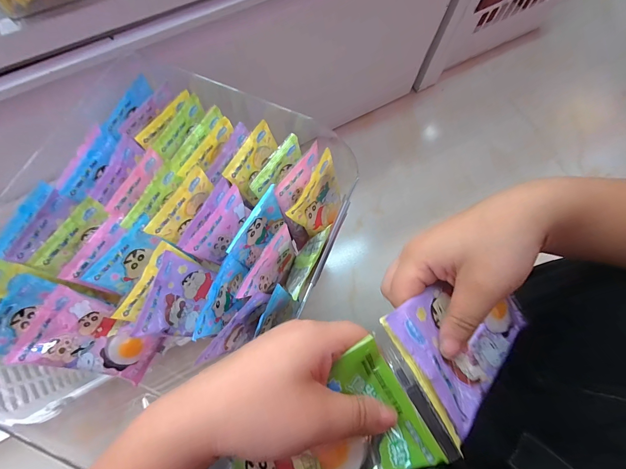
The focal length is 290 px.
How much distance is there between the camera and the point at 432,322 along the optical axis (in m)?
0.192

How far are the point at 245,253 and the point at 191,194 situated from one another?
0.079 m

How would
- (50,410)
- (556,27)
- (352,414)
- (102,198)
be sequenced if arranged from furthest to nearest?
(556,27)
(50,410)
(102,198)
(352,414)

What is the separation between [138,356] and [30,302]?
0.373 ft

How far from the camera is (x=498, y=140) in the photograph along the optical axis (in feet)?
2.274

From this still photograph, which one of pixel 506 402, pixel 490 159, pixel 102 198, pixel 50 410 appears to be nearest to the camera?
pixel 506 402

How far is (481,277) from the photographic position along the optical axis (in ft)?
0.560

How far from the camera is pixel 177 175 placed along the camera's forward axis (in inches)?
12.03

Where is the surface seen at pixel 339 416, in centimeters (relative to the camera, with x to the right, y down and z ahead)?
(1.3, 9.0, 14.6)

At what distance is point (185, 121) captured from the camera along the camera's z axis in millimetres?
324

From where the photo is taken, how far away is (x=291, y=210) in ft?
0.954

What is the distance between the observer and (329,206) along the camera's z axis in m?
0.343

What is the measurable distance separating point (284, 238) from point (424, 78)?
655 millimetres

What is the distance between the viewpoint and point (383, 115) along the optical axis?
28.98 inches

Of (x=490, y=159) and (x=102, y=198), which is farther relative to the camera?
(x=490, y=159)

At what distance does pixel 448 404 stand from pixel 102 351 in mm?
330

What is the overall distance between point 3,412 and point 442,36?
981 mm

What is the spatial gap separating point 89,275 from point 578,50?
4.252ft

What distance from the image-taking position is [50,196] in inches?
11.26

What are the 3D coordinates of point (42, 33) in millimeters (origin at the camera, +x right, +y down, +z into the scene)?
(-296, -220, 322)

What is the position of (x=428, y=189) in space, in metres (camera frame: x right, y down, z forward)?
(0.270, -0.105, 0.688)

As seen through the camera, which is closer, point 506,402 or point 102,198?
point 506,402

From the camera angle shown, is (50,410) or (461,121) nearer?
(50,410)
